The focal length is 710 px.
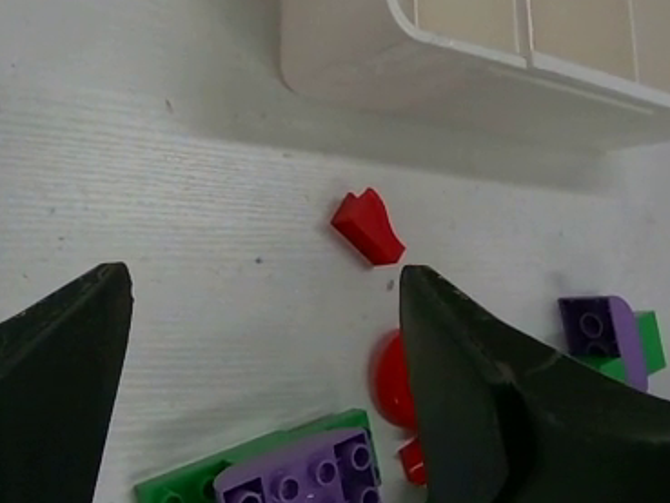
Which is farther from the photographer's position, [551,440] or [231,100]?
[231,100]

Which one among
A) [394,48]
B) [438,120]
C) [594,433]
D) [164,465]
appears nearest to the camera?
[594,433]

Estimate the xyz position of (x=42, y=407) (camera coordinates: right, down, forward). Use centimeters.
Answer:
(-4.0, 2.1, 9.6)

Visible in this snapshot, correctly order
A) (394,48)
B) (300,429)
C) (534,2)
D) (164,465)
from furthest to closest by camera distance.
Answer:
(534,2), (300,429), (164,465), (394,48)

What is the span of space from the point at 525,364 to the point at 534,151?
0.331 meters

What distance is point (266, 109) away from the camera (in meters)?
0.305

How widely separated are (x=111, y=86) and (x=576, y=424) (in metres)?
0.240

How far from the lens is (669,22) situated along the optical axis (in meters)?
0.418

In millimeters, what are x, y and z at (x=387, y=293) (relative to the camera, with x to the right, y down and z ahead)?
(24, 19, 334)

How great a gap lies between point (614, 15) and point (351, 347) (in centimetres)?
21.3

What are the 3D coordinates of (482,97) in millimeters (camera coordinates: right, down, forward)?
(63, -66, 304)

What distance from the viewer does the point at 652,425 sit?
0.067m

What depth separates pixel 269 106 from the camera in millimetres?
306

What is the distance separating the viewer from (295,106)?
314 mm

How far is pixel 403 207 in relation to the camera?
0.345 m

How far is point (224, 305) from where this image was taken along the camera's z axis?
28.6 cm

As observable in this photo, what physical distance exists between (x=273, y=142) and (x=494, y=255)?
0.460ft

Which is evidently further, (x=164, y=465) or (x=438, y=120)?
(x=438, y=120)

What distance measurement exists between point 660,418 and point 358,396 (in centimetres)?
25.3

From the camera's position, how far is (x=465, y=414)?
3.85 inches

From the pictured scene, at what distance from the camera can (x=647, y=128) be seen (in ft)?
1.194

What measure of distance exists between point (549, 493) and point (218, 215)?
234 mm

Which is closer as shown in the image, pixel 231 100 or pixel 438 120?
pixel 231 100
